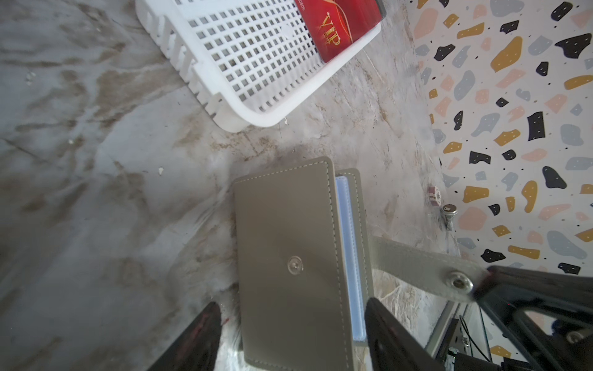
Would you say the grey-taupe card holder at pixel <288, 256> is less than 4 cm from the gripper's fingertips? Yes or no? Yes
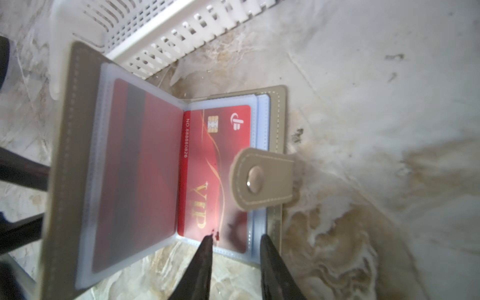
Would you say the white perforated basket at pixel <181, 33> is less than 20 cm from the gripper's fingertips? Yes or no? Yes
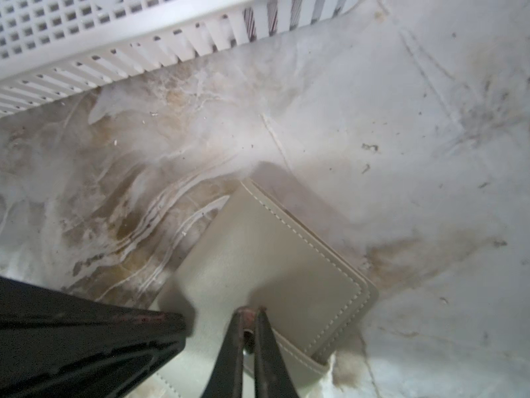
Would you say the card holder at pixel <273, 269> is less than 4 cm from the gripper's fingertips? Yes or no? Yes
